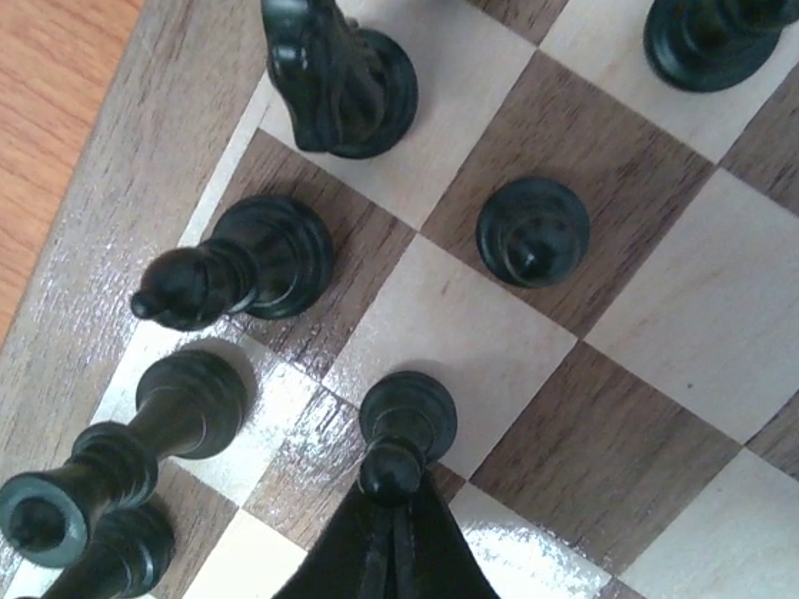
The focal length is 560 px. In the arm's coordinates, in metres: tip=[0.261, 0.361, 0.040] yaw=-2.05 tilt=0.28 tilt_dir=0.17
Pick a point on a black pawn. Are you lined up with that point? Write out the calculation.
Black pawn: at (721, 15)
Going straight down, the gripper lands at: (400, 496)
Error right in the image ≈ 0.038 m
Error up in the image ≈ 0.070 m
Image right, in the arm's axes = (cos(yaw), sin(yaw)) = (cos(-2.05), sin(-2.05)) = (-0.461, -0.887)
Image up, in the arm's axes = (-sin(yaw), cos(yaw)) = (0.887, -0.461)
Move = error right * image right + error up * image up = 0.038 * (-0.461, -0.887) + 0.070 * (0.887, -0.461) = (0.045, -0.066) m
Target = tip + move = (0.261, 0.361) + (0.045, -0.066) = (0.306, 0.295) m
Distance to move = sqrt(0.045^2 + (-0.066)^2) = 0.080 m
Lined up (within 0.02 m)? 0.080 >= 0.02, so no
